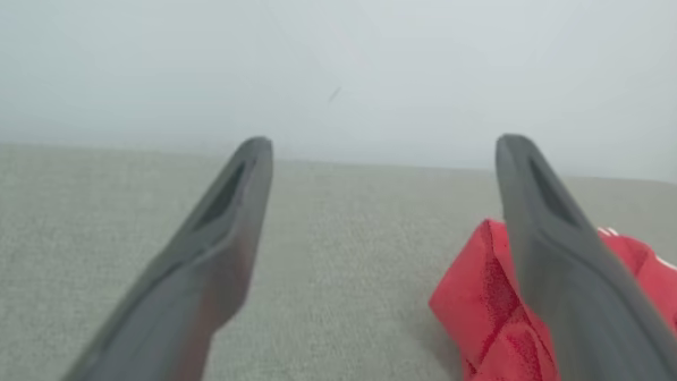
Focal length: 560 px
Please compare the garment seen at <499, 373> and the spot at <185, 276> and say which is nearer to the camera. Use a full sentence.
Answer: In the comparison between the garment seen at <499, 373> and the spot at <185, 276>, the closer to the camera is the spot at <185, 276>.
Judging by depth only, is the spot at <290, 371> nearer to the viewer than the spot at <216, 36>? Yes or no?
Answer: yes
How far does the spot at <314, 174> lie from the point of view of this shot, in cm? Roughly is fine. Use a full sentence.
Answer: The spot at <314, 174> has a depth from the camera of 43 centimetres.
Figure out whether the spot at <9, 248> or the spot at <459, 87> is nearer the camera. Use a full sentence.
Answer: Between the spot at <9, 248> and the spot at <459, 87>, the nearer to the camera turns out to be the spot at <9, 248>.
